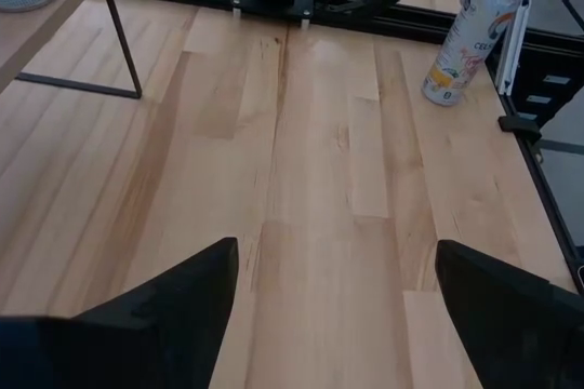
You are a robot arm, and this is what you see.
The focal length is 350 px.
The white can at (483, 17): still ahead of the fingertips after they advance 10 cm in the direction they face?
Yep.
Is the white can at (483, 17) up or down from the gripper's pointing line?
Move up.
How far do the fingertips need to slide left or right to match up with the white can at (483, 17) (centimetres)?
My estimate is 18.0 cm to the right.
